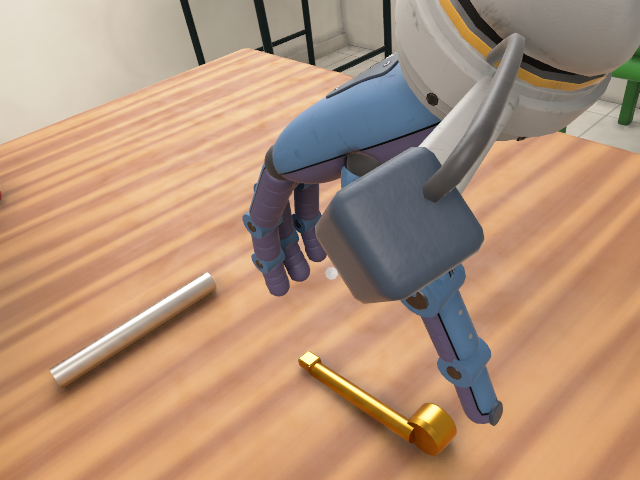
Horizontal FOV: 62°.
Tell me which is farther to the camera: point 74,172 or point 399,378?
point 74,172

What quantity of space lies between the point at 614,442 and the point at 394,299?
0.311 metres

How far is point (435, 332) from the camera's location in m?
0.214

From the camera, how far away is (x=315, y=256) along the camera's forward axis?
33.1 centimetres

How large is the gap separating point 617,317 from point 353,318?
19.3cm

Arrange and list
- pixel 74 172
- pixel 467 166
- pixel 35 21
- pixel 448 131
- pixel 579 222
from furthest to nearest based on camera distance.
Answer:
pixel 35 21
pixel 74 172
pixel 579 222
pixel 448 131
pixel 467 166

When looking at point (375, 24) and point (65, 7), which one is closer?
point (65, 7)

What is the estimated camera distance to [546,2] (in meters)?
0.108

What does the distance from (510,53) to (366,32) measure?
3274 mm

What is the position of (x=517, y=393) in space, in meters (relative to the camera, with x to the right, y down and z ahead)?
(0.130, 0.101, 0.347)

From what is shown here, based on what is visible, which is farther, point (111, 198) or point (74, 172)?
point (74, 172)

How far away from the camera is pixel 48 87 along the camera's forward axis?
2.278m

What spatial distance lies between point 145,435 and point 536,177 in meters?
0.431

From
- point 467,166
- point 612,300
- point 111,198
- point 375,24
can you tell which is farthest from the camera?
point 375,24

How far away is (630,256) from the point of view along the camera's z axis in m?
0.432

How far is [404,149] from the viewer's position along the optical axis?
17.1cm

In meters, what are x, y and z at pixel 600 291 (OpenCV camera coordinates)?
(0.216, 0.040, 0.407)

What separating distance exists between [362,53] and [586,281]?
296.6 centimetres

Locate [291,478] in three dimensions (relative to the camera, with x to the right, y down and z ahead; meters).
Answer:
(-0.017, 0.145, 0.321)

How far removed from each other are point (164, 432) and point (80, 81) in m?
2.371

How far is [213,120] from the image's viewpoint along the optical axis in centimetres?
75.1

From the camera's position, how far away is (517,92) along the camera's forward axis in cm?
13.7

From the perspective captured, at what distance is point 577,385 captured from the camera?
1.134ft
